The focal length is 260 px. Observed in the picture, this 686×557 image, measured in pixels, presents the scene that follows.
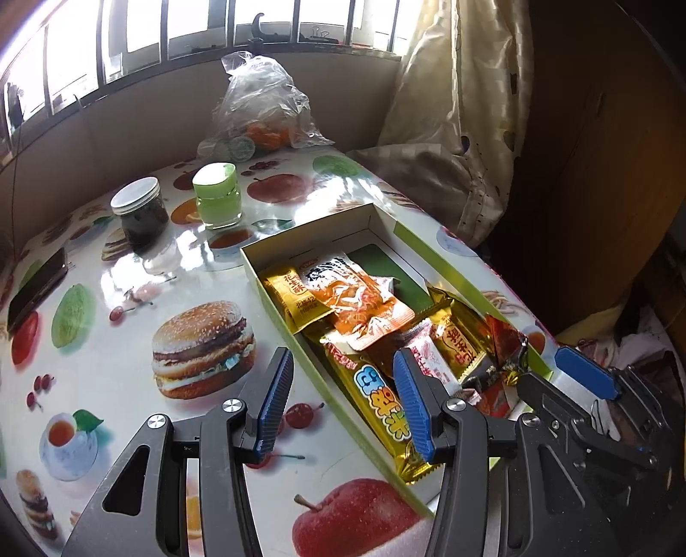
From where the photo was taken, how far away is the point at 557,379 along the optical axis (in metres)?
0.18

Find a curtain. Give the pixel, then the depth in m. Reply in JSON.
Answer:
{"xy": [463, 107], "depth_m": 0.438}

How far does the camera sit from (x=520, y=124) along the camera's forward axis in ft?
1.39

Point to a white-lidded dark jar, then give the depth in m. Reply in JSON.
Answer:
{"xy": [139, 214], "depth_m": 0.238}

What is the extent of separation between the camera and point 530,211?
2.193ft

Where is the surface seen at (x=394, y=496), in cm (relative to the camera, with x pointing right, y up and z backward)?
(3.5, -13.7, -13.1)

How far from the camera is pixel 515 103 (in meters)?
0.39

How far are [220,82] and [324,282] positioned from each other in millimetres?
490

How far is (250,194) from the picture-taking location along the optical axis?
0.33 m

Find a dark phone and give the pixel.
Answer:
(36, 291)

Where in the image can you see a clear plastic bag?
(262,111)

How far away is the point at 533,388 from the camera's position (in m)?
0.11

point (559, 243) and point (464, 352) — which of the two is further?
point (559, 243)

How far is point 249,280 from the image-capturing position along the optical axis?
0.23 meters

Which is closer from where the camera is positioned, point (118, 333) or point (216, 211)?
point (118, 333)

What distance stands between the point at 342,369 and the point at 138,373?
0.555 ft

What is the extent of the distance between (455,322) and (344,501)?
0.16 m

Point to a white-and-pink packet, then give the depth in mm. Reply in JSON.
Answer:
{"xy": [428, 360], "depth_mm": 165}

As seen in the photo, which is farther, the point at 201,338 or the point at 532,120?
the point at 532,120

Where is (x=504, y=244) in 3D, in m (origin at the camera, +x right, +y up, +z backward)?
(0.551, 0.148, -0.758)

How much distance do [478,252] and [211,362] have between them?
731 mm

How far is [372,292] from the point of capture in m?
0.21

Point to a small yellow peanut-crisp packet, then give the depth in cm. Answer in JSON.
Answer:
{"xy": [298, 296], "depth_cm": 19.3}
